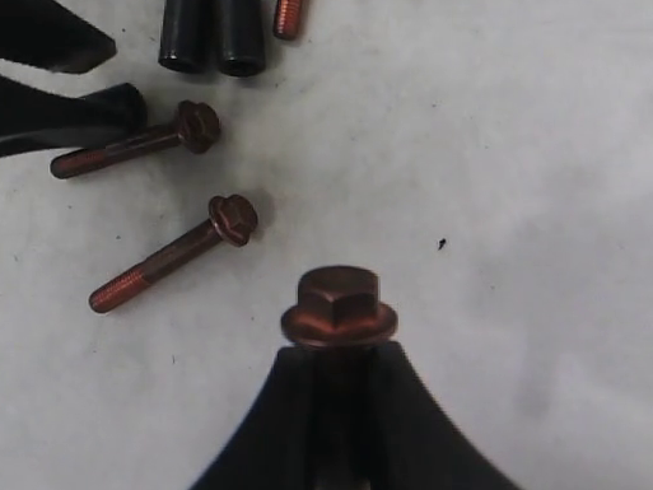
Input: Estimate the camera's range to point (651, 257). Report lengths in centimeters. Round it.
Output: 19 cm.
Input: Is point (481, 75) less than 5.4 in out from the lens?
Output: No.
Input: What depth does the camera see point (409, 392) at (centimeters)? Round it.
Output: 10 cm.
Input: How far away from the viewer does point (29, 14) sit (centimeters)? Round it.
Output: 18 cm.
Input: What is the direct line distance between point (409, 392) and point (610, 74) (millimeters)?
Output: 151 mm.
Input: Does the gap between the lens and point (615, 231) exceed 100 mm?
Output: Yes.
